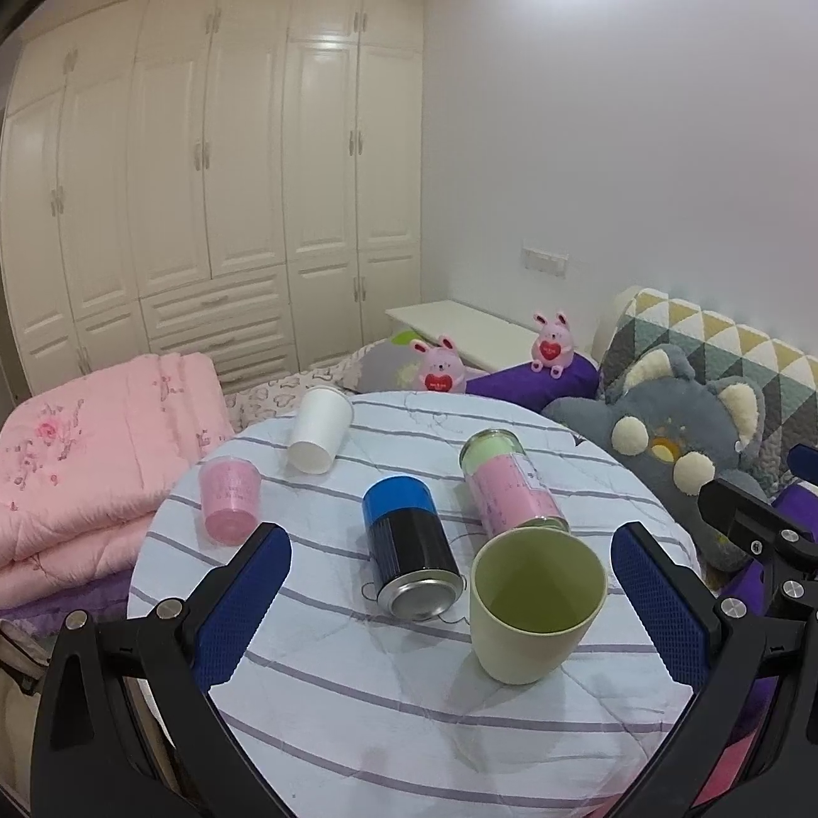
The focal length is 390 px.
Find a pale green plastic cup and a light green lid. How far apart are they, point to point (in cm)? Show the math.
Pale green plastic cup: pixel (536, 605), depth ≈ 24.7 cm
Light green lid: pixel (491, 449), depth ≈ 36.4 cm
Difference across the image ≈ 10.4 cm
Depth difference = 36.4 - 24.7 = 11.7 cm
Total distance = √(difference across the image² + depth difference²) = √(10.4² + 11.7²) = 15.7 cm
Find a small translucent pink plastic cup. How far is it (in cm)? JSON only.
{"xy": [229, 501], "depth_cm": 30.3}
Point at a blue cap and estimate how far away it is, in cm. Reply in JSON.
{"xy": [396, 499], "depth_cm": 30.5}
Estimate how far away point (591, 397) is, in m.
1.024
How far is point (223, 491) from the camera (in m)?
0.308
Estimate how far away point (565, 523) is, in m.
0.295
